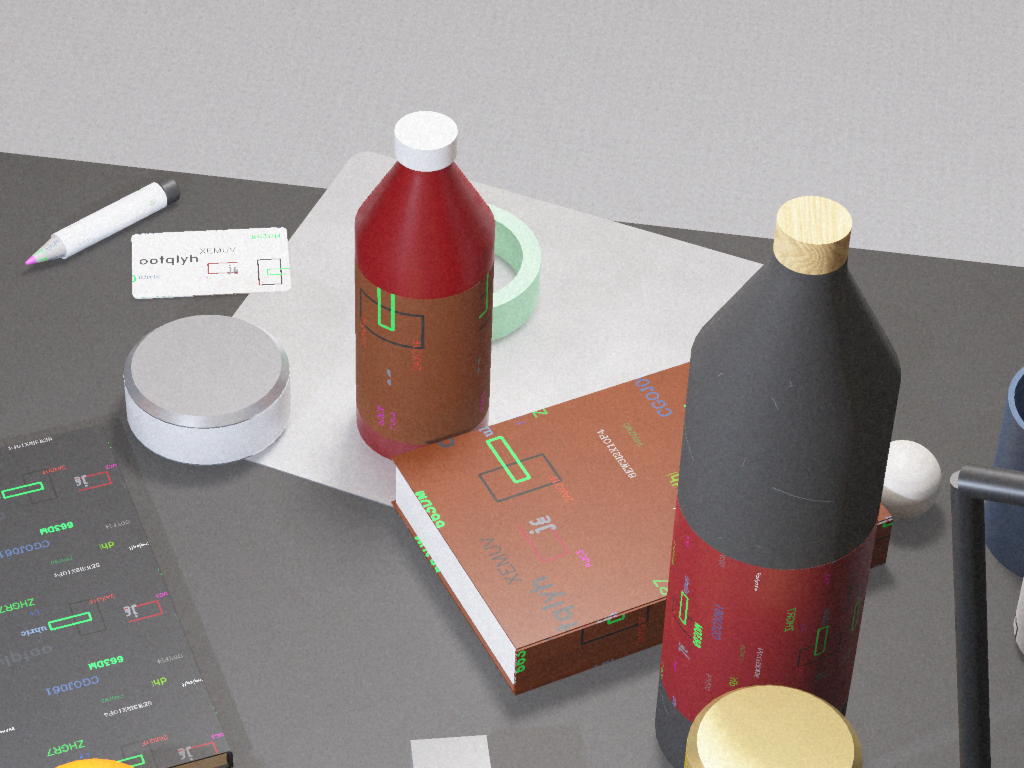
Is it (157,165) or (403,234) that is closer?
(403,234)

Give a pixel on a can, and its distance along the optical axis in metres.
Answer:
(207, 390), 1.468 metres

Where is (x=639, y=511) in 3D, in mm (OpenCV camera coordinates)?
(63, 63, 1418)

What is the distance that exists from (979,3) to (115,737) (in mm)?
1973

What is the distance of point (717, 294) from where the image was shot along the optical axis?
5.209ft

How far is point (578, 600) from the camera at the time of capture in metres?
1.373

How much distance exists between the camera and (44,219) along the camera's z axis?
63.73 inches

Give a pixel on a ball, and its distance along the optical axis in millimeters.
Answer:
[910, 480], 1439 millimeters

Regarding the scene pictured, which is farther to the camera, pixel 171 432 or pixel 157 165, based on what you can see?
pixel 157 165

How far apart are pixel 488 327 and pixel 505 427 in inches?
2.05

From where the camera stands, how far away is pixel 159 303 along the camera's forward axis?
1570 mm

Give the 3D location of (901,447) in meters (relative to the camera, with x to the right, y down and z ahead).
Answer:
(0.195, 0.032, 1.448)

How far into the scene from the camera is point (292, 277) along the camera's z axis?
1.588 meters

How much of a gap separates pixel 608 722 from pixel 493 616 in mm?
74

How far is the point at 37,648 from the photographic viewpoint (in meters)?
1.369

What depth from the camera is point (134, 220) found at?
63.43 inches

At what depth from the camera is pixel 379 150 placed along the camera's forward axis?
2.878 metres

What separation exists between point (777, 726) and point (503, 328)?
394mm

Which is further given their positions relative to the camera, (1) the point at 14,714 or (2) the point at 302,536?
(2) the point at 302,536
